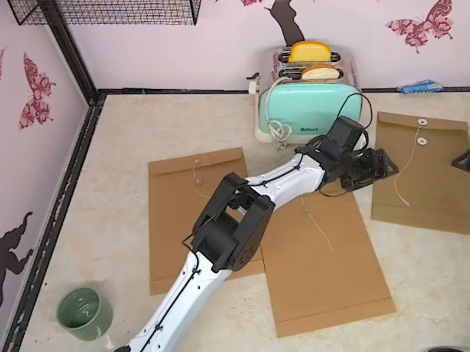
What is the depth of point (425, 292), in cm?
87.2
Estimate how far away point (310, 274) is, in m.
0.897
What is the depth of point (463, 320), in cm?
83.9
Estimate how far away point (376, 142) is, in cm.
112.1
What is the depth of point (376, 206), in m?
0.997
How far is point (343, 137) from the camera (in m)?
0.853
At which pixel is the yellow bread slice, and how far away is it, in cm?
(301, 52), 104.4 cm
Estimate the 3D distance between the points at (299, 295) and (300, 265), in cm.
6.0
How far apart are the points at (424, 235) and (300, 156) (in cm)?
39.0
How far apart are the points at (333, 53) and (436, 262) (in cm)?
53.2
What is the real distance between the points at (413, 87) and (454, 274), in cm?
54.3
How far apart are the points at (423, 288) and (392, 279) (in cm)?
6.3
